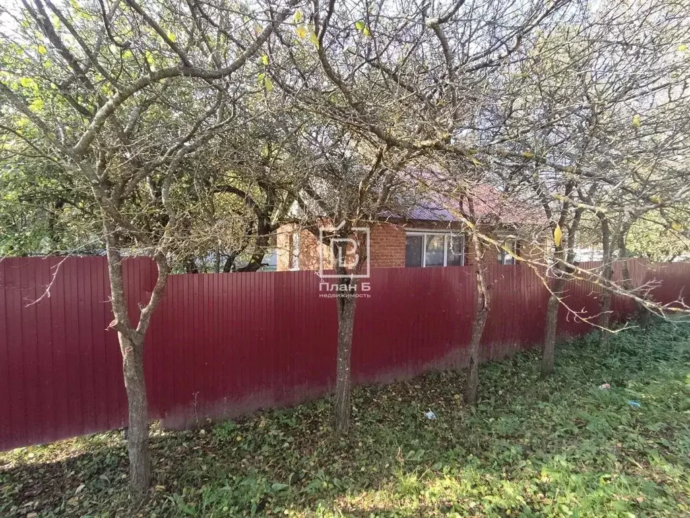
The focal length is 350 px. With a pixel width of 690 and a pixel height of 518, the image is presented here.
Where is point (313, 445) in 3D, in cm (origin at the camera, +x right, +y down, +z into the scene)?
(-34, 204, 383)

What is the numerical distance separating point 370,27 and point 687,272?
1395 cm

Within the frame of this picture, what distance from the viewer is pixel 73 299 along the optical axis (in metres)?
3.51

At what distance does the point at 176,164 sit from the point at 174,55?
131 cm

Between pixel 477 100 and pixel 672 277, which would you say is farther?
pixel 672 277

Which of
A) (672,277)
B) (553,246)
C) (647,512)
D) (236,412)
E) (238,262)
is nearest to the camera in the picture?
(647,512)

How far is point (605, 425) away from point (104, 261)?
5.67m

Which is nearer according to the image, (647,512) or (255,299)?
(647,512)

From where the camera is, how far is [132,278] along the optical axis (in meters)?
3.76

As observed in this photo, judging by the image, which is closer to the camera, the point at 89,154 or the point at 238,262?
the point at 89,154

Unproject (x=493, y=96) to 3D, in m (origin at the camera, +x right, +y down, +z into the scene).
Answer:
(1.54, -1.68, 3.62)

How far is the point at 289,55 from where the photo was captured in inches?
126

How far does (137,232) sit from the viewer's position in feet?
9.57

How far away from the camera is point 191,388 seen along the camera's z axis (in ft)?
13.5

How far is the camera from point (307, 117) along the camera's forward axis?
4.06 metres

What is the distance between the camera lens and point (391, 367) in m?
5.58

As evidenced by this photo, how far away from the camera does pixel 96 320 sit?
363cm

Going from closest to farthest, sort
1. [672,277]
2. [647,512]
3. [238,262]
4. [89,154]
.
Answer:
[647,512], [89,154], [238,262], [672,277]

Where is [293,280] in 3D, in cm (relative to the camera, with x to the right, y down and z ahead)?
(-70, 29, 477)

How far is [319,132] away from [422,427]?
388 cm

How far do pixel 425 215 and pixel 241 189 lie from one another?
149 inches

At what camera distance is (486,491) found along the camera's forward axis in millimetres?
2982

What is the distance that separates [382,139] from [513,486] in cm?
326
